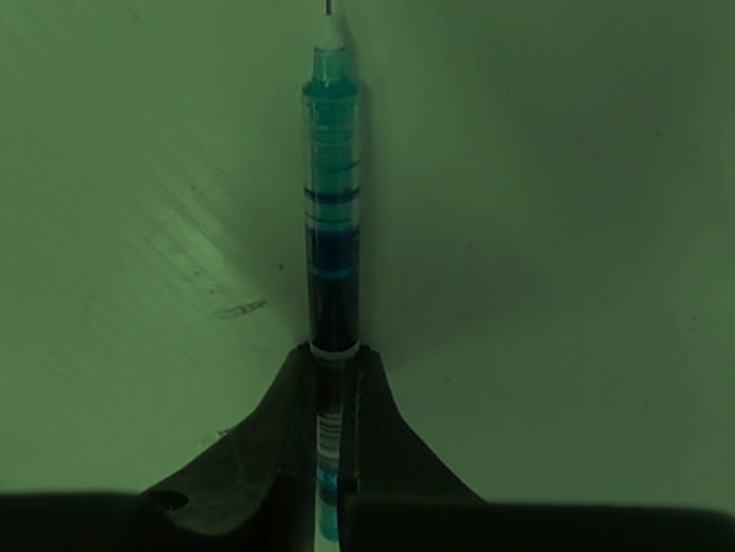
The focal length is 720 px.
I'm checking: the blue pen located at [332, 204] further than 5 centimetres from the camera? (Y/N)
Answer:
Y
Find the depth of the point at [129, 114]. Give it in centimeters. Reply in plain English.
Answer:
Around 11.7 centimetres.
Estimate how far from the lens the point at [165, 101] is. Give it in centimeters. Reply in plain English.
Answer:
Around 11.6 centimetres.
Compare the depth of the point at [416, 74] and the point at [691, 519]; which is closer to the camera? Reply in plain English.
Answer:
The point at [691, 519] is in front.
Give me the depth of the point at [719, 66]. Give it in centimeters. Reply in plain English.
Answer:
That's 11.5 centimetres.
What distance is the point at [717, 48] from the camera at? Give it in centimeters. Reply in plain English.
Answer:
It's 11.3 centimetres away.
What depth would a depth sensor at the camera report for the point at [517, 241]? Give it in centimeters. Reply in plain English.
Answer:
Its depth is about 13.3 centimetres.
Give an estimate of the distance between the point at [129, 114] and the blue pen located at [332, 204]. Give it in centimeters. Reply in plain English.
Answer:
Somewhere around 3.6 centimetres.
